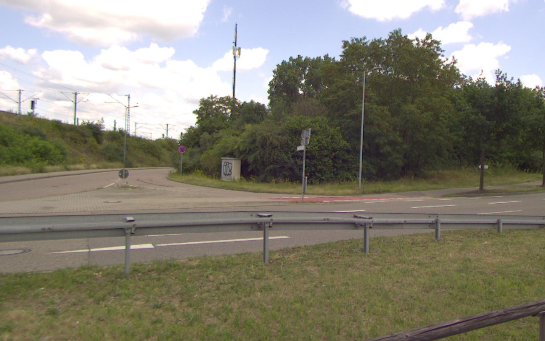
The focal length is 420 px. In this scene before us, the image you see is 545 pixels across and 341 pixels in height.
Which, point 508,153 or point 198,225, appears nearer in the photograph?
point 198,225

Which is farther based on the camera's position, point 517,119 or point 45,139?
point 45,139

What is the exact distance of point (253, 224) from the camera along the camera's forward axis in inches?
274

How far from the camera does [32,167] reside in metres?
35.7

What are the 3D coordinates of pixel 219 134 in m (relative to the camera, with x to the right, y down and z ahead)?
(-5.52, -3.64, 44.89)

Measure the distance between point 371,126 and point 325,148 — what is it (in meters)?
4.64

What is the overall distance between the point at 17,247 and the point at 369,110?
114 ft

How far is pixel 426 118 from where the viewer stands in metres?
36.0

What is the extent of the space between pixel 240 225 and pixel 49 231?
2646mm

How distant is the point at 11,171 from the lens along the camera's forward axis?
32382 millimetres

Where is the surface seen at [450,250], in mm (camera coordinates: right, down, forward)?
(3134, 1349, 7121)

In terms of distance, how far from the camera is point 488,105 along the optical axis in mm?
26960

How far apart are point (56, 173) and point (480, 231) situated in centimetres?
3396

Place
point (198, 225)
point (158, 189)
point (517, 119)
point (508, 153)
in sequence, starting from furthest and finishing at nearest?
point (508, 153) > point (517, 119) > point (158, 189) > point (198, 225)

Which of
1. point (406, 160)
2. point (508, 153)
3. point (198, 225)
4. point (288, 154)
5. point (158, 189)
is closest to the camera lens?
point (198, 225)

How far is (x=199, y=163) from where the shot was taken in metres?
44.5

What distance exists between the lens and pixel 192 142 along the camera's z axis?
4911cm

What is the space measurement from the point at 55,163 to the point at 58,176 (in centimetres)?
995

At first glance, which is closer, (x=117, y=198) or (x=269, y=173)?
(x=117, y=198)

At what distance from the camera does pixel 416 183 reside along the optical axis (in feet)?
104

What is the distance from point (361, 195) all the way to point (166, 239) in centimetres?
1592

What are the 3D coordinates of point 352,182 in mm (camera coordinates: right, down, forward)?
(6069, 879, 31015)

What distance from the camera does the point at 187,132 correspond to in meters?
49.7
